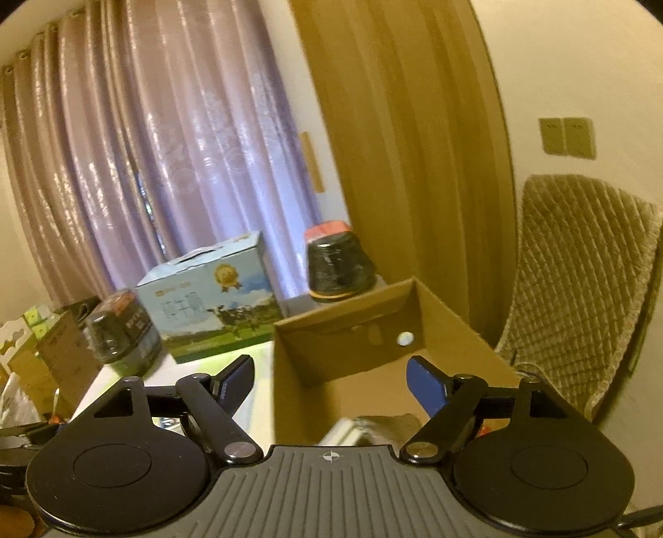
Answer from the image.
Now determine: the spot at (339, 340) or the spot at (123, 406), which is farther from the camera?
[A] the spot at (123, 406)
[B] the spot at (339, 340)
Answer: B
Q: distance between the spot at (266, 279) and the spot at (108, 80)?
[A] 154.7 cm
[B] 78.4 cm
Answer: A
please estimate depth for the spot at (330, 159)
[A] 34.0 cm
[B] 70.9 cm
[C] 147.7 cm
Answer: B
